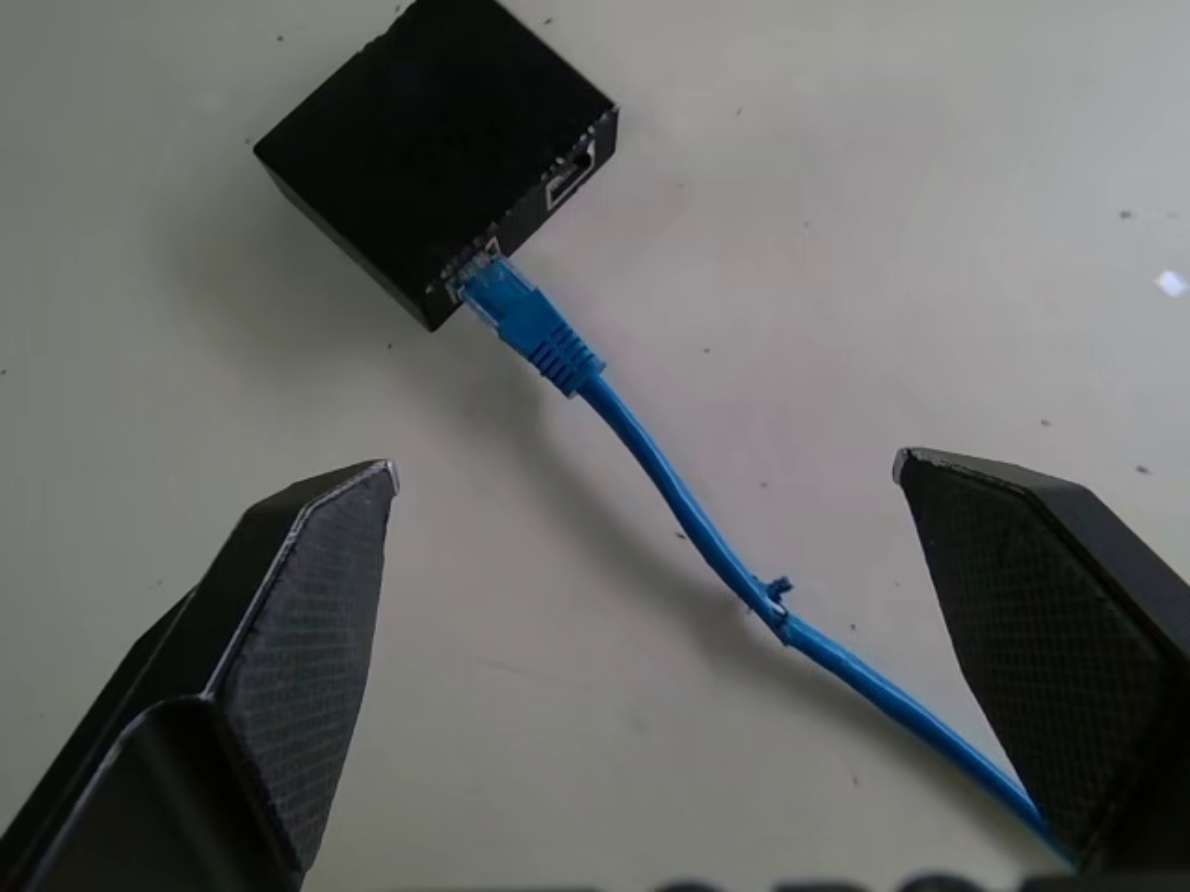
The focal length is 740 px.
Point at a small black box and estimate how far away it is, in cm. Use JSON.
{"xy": [443, 144], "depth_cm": 15.5}
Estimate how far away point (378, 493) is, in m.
0.10
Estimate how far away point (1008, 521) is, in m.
0.08
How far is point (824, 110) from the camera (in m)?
0.18
